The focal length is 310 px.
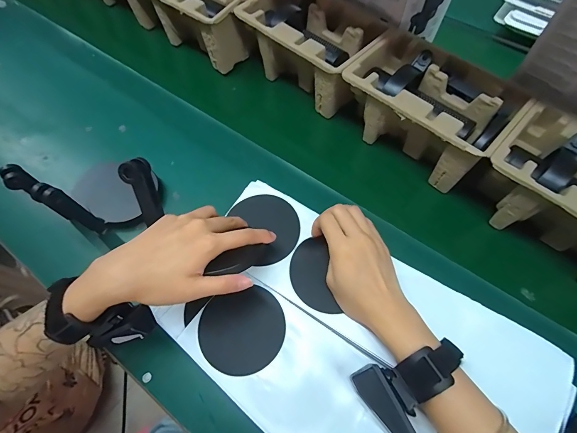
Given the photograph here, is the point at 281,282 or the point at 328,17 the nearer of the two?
the point at 281,282

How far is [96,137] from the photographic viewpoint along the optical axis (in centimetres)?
52.7

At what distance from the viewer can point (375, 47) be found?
1.527 feet

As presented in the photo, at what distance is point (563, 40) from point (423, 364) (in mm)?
447

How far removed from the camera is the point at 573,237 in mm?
394

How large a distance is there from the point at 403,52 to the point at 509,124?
19.4cm

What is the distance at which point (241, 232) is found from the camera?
31.4cm

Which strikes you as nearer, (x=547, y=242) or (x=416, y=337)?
(x=416, y=337)

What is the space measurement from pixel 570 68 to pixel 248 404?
57.6cm

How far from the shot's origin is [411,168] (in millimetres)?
519

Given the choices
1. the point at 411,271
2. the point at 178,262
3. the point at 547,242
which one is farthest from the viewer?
the point at 547,242

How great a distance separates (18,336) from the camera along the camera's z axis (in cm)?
28.9

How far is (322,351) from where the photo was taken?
33.7 centimetres

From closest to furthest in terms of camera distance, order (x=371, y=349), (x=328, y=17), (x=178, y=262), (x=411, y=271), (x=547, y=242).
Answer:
(x=178, y=262) → (x=371, y=349) → (x=411, y=271) → (x=547, y=242) → (x=328, y=17)

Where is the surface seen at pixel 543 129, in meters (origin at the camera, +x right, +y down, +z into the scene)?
(0.346, -0.118, 0.424)

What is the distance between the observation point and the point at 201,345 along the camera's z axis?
34.2 centimetres

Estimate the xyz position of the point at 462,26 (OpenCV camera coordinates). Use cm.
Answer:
(35.6, -38.9, 64.2)

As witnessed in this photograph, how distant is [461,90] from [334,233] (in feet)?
1.02

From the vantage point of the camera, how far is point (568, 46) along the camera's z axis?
404 millimetres

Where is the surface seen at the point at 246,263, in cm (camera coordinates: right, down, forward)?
(-4.1, 4.6, 30.7)

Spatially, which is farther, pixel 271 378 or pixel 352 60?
pixel 352 60

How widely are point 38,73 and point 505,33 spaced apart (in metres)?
0.94

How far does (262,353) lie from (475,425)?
0.20m
